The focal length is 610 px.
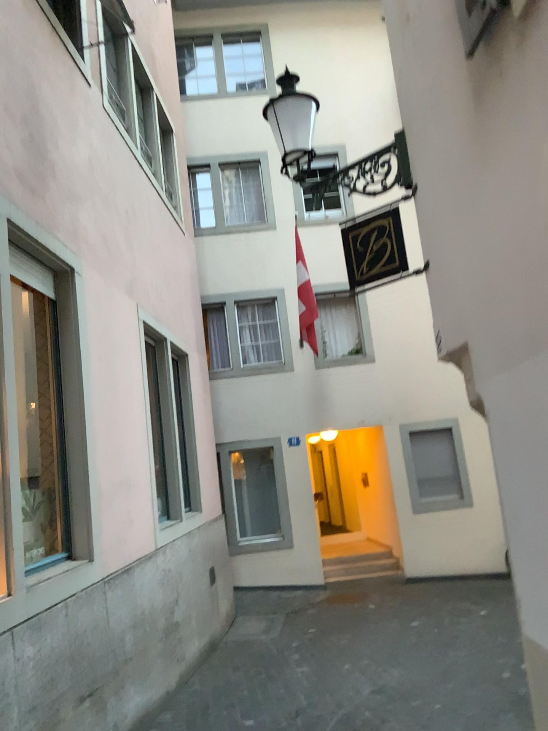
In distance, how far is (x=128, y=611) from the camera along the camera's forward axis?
178 inches

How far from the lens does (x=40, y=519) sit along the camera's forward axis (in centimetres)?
365

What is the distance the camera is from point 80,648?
362cm

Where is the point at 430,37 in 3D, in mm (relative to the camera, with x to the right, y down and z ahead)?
(933, -1889, 3578)

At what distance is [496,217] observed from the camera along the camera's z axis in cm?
279

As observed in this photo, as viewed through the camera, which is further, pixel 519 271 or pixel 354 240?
pixel 354 240

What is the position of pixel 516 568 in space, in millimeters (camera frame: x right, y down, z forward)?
(1199, 1035, 2984)

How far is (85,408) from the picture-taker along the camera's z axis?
4328 millimetres

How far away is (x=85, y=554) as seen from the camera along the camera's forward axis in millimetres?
4145

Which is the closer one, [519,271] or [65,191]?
[519,271]

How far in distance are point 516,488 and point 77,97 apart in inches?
173

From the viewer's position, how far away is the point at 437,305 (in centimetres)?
370

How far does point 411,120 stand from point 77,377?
2.90 metres

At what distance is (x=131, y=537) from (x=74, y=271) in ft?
7.04

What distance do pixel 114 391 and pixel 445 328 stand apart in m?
2.64

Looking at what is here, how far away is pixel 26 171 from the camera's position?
3688mm

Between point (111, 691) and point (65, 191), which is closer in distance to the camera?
point (111, 691)

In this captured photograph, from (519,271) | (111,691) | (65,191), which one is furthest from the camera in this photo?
(65,191)

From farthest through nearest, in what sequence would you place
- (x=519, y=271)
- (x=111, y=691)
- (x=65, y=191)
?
(x=65, y=191) → (x=111, y=691) → (x=519, y=271)

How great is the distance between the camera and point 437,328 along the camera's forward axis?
3.71 m

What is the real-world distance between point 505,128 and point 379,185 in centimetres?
198

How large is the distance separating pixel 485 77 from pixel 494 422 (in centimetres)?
163

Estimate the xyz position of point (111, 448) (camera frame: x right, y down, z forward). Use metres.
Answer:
(-1.25, 0.70, 4.69)
